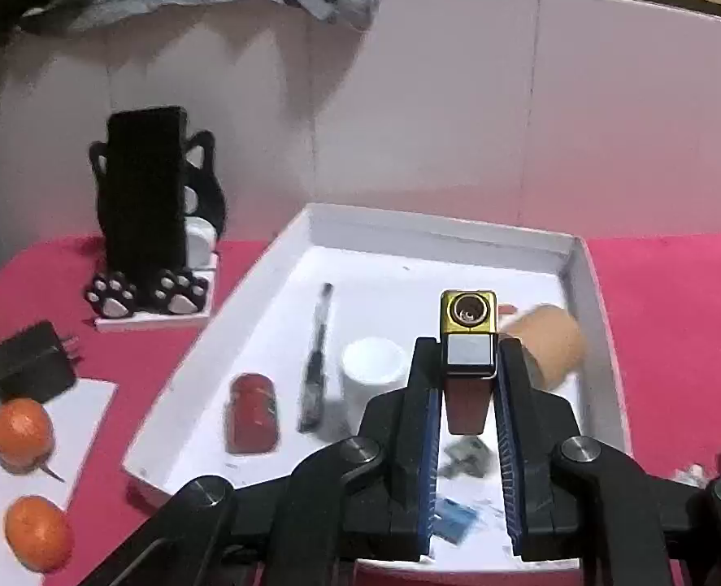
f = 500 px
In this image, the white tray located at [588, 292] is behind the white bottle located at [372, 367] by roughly 10 cm.
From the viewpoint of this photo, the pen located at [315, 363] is 34 cm away.
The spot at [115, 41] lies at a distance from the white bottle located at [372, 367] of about 37 cm.
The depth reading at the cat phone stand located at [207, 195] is 42 cm.
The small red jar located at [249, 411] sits 28 cm from the camera.
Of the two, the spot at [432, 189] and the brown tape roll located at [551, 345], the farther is the spot at [432, 189].
